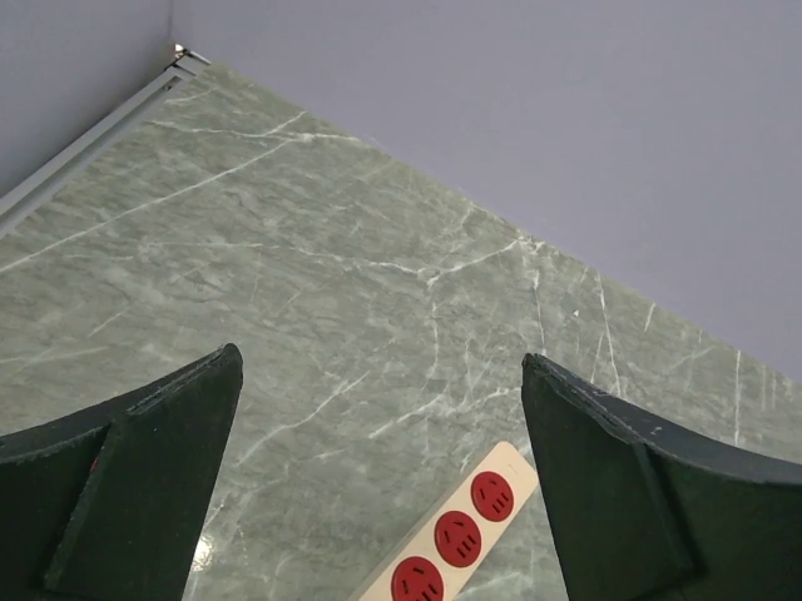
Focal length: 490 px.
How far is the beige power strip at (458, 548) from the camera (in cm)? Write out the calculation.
Actual span ≈ 4.8 cm
Edge pixels: (425, 517), (477, 565)
Span in the image = √((477 - 425)² + (565 - 517)²) = 71 px
Depth = focal length × actual span / span in the image = 490 × 4.8 / 71 = 33.1 cm
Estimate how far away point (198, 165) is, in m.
0.464
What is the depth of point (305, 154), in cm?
53.1
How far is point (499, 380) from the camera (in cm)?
47.2
